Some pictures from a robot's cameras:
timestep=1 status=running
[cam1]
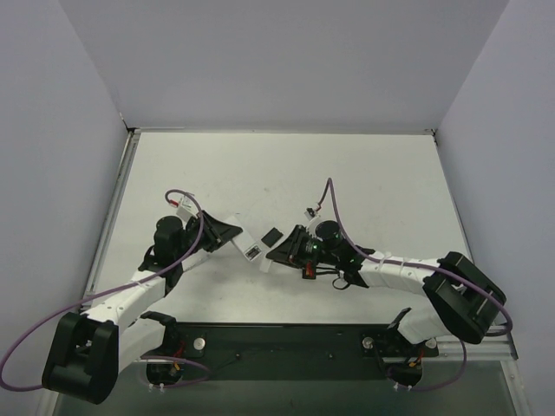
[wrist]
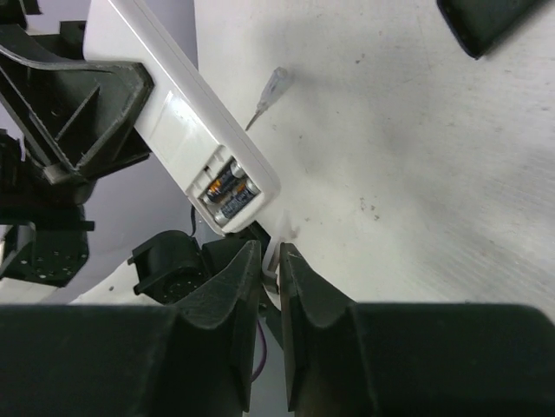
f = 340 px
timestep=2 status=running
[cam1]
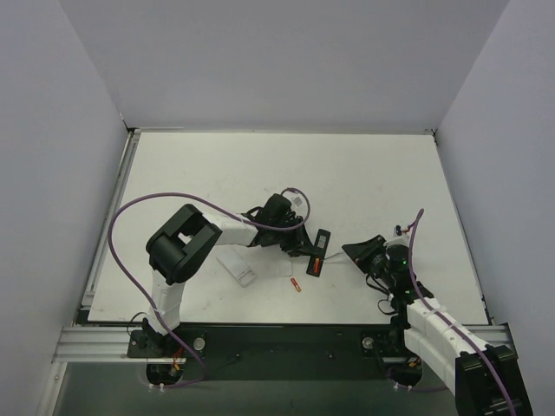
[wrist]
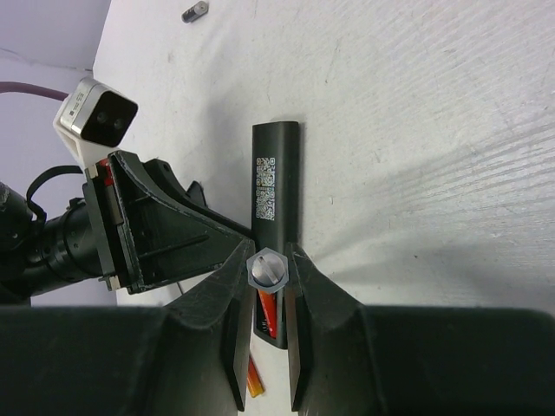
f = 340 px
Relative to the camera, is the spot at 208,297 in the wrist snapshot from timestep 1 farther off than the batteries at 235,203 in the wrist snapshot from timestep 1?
No

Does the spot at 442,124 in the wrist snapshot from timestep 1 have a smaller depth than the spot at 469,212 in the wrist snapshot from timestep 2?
No

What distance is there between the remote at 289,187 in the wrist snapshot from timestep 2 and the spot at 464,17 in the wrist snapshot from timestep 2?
Around 4.7in

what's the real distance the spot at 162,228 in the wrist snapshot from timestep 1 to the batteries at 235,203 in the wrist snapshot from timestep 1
Around 24.1in

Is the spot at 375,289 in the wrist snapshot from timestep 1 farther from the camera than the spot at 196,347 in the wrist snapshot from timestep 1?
Yes

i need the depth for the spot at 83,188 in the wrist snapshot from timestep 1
Around 11.2in

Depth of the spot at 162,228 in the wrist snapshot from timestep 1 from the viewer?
Around 28.8in

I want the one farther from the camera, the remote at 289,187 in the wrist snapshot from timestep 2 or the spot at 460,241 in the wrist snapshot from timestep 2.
The remote at 289,187 in the wrist snapshot from timestep 2

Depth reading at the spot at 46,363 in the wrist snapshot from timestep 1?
Around 1.2in

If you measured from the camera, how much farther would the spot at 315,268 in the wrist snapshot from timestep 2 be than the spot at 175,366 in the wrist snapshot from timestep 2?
Around 2.6in

